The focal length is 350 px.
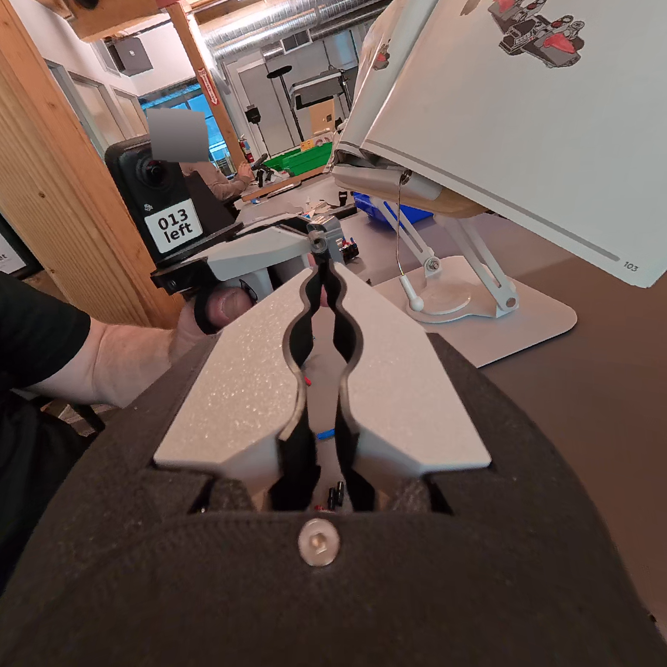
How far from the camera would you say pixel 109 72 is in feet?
14.888

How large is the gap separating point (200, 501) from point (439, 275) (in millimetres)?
450

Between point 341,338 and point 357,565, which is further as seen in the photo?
point 341,338

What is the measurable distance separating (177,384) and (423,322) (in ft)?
1.129

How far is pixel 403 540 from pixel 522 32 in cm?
24.0

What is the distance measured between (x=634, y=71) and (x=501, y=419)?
0.596ft

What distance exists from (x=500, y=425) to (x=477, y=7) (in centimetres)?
25.2

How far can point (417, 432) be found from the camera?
0.072 metres

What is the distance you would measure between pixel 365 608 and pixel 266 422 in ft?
0.114

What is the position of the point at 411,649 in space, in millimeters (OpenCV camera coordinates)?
(9, 36, 45)

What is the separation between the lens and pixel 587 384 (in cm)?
27.0

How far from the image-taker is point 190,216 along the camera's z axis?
266mm

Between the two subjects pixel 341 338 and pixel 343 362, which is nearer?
pixel 341 338

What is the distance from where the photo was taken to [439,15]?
0.232m

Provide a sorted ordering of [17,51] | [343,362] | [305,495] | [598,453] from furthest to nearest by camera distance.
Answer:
[17,51] > [343,362] > [305,495] > [598,453]

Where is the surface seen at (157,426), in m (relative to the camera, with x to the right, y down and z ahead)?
(-0.035, 0.018, 0.071)

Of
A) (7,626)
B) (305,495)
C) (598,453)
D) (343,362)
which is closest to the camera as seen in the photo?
(7,626)

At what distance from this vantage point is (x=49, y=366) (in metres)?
0.367

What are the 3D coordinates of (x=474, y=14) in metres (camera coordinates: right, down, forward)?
(0.085, -0.193, 0.196)

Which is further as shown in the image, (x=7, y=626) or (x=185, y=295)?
(x=185, y=295)

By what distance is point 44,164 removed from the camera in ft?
2.141

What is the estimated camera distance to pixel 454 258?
500 millimetres

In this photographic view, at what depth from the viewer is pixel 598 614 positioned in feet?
0.168
